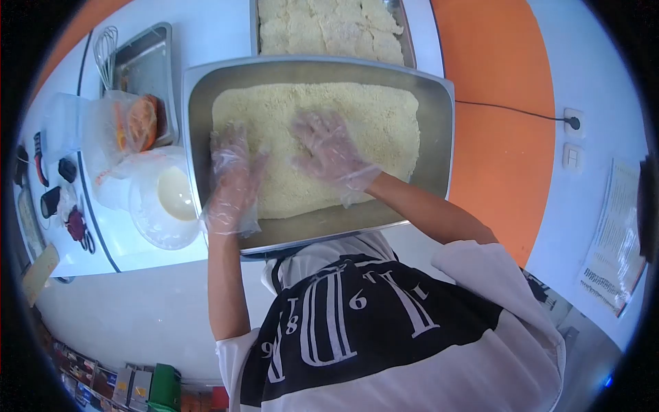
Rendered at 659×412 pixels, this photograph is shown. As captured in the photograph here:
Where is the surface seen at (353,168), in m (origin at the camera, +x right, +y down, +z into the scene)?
(0.038, -0.076, 0.401)

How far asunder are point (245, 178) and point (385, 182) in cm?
24.1

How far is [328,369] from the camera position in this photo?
17.8cm

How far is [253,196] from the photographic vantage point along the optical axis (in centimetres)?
31.8

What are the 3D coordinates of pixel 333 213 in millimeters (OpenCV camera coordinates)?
(0, 11, 444)

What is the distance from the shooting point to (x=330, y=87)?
403mm

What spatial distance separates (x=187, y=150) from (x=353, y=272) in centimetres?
32.7

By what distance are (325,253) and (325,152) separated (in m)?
0.219

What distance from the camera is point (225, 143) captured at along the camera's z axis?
1.057ft

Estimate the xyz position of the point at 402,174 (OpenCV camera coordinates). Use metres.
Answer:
(0.184, -0.090, 0.535)

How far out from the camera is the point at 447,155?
1.385ft

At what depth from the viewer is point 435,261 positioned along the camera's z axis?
0.248m

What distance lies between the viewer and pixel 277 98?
37.8cm

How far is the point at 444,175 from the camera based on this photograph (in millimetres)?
441

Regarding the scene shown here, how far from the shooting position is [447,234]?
0.983 ft

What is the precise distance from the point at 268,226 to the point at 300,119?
226 millimetres

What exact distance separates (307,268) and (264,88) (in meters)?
0.399

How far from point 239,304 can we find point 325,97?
44.3 cm
